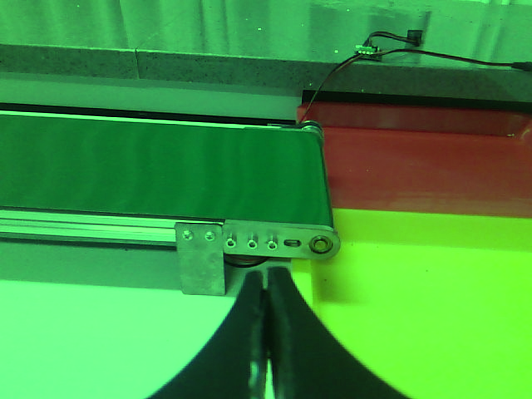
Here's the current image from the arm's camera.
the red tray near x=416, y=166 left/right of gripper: right
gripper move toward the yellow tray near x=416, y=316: 110 mm to the right, 122 mm down and 150 mm forward
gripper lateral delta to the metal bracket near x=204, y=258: 46 mm to the left
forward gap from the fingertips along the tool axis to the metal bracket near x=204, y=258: 165 mm
